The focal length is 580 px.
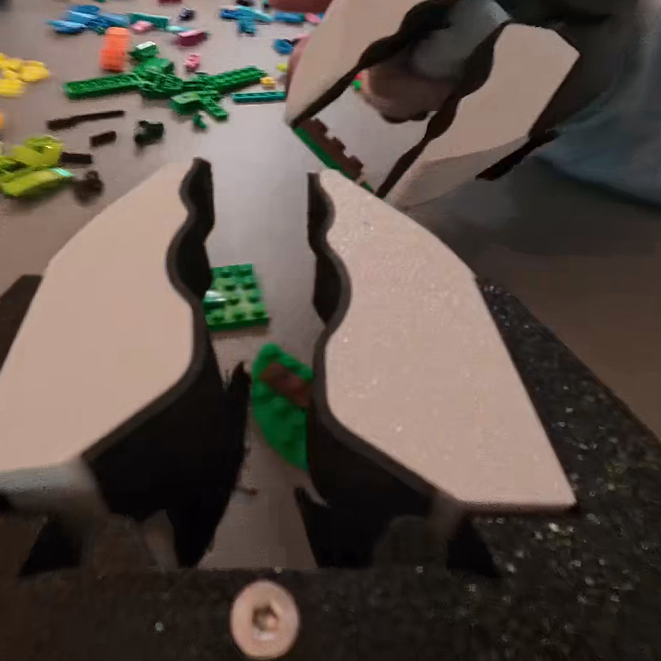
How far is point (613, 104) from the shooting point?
299 mm

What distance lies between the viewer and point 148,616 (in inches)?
2.10

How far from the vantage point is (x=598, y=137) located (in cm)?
31.7

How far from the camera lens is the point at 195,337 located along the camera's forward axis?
3.20 inches

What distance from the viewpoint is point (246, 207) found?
275 millimetres

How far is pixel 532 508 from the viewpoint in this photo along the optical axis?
7.1 centimetres

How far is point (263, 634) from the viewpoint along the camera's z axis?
0.059 meters

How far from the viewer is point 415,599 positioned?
2.27 inches

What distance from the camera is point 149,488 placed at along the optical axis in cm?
7.2
